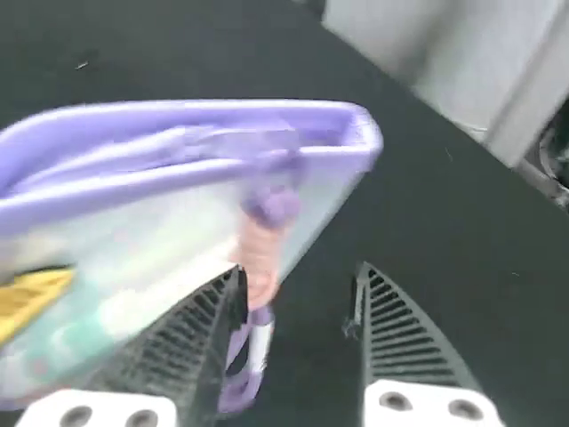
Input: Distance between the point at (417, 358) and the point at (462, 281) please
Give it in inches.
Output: approximately 8.9 inches
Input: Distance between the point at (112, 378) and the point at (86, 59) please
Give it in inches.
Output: approximately 11.1 inches
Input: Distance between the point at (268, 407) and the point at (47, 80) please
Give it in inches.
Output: approximately 10.3 inches
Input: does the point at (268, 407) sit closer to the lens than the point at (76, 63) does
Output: yes
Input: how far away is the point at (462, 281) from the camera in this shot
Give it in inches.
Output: approximately 11.5 inches
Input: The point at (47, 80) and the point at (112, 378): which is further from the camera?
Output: the point at (47, 80)
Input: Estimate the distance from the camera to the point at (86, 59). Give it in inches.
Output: approximately 11.6 inches
